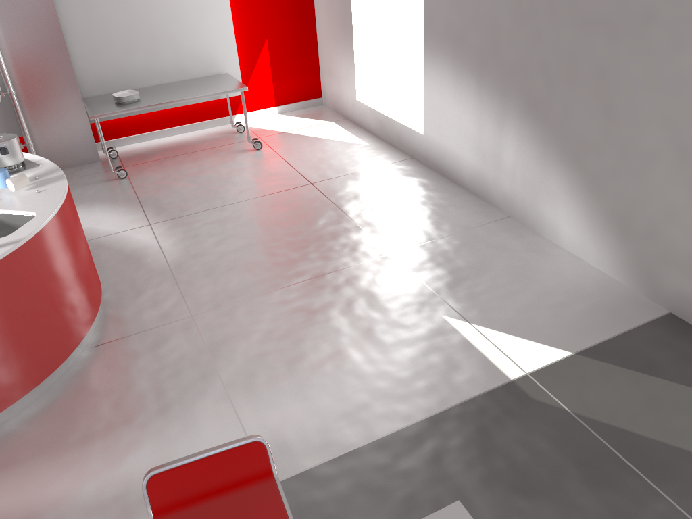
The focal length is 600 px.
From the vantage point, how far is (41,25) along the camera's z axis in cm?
568

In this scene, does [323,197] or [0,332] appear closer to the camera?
[0,332]

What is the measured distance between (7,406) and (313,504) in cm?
175

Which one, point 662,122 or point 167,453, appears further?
point 662,122

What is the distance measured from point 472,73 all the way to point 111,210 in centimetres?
334

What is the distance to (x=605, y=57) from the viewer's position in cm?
358

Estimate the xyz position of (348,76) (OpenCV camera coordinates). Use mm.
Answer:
(27, -2079, 6815)

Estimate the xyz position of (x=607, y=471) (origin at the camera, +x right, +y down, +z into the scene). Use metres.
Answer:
(1.18, 0.96, 2.71)

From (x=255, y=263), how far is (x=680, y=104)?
2.89 metres

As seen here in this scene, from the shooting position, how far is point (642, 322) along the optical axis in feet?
11.8

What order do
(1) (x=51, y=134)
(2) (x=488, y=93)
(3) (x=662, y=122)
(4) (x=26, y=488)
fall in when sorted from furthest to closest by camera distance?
(1) (x=51, y=134) > (2) (x=488, y=93) > (3) (x=662, y=122) > (4) (x=26, y=488)

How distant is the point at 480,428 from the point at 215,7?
17.3ft

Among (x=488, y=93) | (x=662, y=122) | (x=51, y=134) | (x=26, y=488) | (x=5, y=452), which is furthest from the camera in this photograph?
(x=51, y=134)

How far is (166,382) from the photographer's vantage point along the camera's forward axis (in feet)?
11.2

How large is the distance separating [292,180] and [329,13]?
2.33 meters

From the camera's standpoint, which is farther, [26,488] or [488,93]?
[488,93]

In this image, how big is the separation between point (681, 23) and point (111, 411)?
3621 mm

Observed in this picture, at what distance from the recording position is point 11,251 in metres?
3.03

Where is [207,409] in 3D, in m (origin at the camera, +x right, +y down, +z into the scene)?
(-0.74, 0.80, 3.20)

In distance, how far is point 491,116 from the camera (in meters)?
4.70

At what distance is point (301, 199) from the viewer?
210 inches

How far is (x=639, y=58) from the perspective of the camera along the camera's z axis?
3.37m

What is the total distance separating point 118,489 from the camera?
2.79m
